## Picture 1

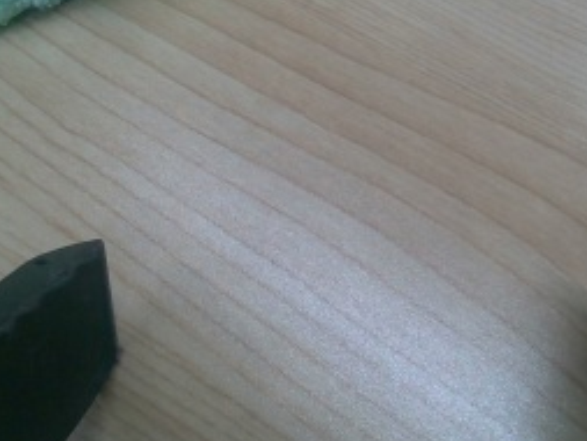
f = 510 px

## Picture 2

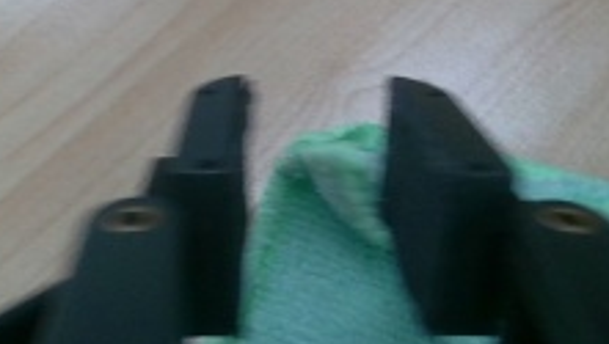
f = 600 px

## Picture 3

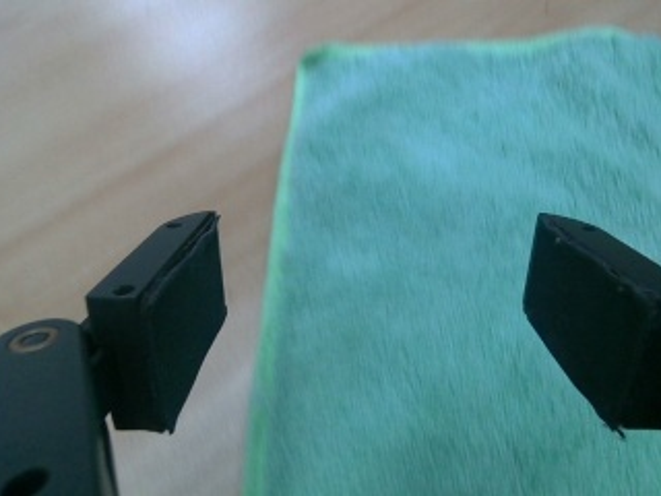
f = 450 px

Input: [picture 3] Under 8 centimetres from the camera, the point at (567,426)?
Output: no
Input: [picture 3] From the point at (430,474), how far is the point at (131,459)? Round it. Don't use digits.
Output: nine centimetres
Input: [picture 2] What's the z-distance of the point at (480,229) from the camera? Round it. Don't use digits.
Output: eight centimetres
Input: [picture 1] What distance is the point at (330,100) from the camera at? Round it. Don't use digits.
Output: twelve centimetres
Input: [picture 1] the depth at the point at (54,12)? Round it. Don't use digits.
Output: fourteen centimetres
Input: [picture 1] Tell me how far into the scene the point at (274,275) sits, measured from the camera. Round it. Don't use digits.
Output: ten centimetres
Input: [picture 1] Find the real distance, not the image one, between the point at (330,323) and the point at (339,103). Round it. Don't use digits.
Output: six centimetres
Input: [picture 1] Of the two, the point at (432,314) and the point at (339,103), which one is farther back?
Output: the point at (339,103)
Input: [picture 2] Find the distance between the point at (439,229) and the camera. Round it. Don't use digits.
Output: eight centimetres
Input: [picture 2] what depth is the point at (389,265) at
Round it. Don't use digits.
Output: eleven centimetres
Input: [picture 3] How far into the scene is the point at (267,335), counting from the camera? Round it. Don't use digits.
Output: sixteen centimetres
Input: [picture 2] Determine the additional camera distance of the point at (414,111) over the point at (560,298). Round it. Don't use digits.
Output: three centimetres
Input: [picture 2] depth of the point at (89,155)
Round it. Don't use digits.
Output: fourteen centimetres
